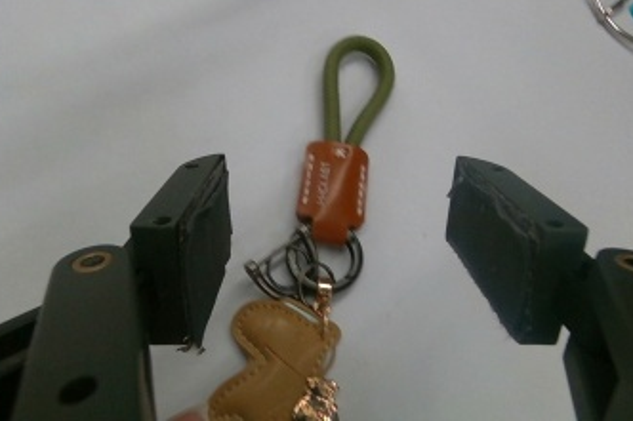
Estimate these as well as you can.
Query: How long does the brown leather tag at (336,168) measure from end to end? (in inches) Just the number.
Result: 1.6
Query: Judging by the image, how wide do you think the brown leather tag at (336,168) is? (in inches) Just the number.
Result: 1.0
